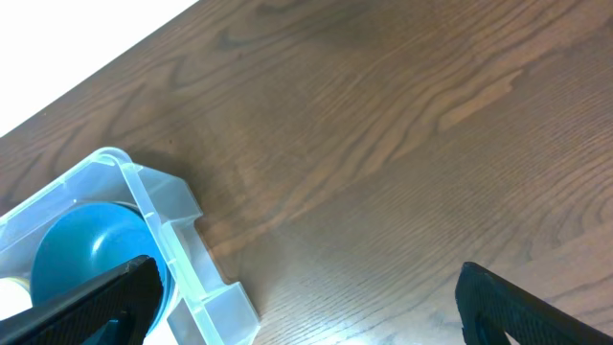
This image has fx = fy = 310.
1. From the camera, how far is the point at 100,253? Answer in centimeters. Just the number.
39.6
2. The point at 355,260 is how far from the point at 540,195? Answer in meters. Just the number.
0.229
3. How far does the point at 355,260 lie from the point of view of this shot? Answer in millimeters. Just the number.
392
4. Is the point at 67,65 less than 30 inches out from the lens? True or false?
true
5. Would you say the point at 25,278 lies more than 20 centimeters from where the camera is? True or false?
true
